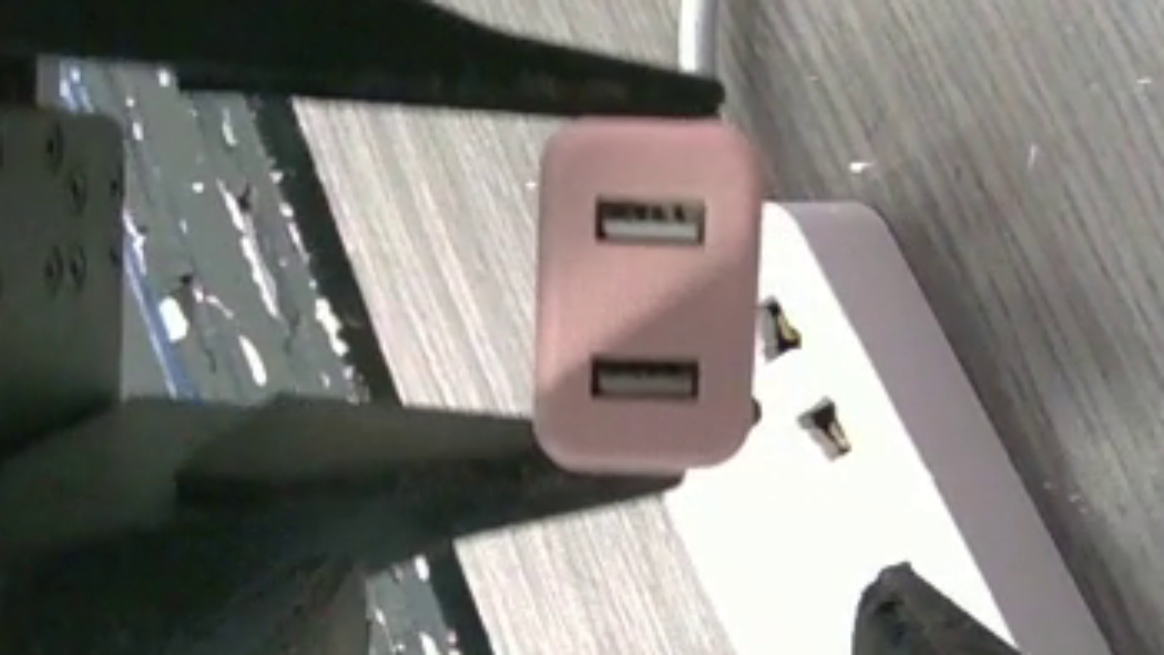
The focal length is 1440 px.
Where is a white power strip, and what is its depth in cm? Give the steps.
Location: (866, 487)
Edges: (729, 632), (1023, 489)
Size in the image = sqrt((1023 - 729)^2 + (632 - 489)^2) = 327 px
True size: about 5.6 cm
Depth = focal length * true size / size in the image = 1440 * 5.6 / 327 = 24.7 cm
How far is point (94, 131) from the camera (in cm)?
18.1
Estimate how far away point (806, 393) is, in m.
0.240
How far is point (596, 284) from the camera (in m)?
0.163
